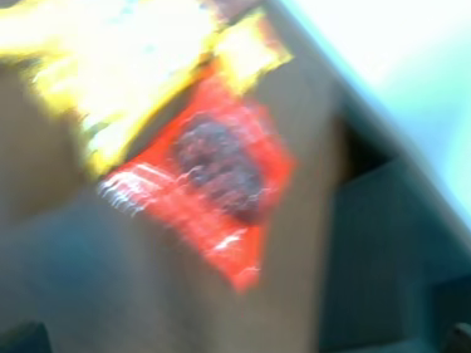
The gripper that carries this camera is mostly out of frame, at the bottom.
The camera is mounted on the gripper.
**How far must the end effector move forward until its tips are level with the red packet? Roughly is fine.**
roughly 17 cm

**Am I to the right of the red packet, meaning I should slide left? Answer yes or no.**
yes

